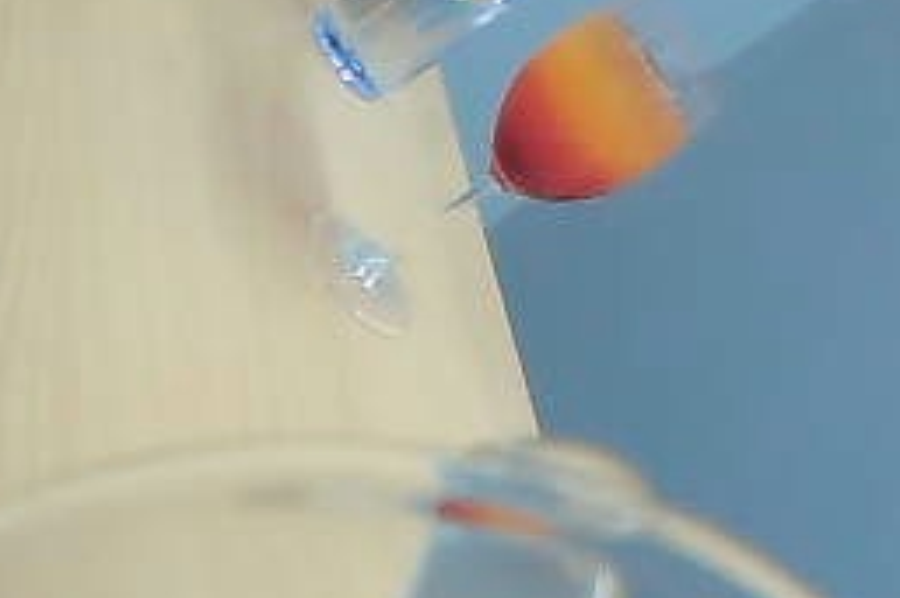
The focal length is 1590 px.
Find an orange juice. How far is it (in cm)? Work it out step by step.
Position in the image: (593, 117)
Edge pixels: (497, 178), (655, 67)
Apparent size = sqrt((655 - 497)^2 + (178 - 67)^2) = 193 px
Real size: about 9.1 cm
Distance = focal length * real size / apparent size = 1590 * 9.1 / 193 = 75.0 cm
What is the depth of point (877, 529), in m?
1.970
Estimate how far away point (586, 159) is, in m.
0.742
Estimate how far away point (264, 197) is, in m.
0.763
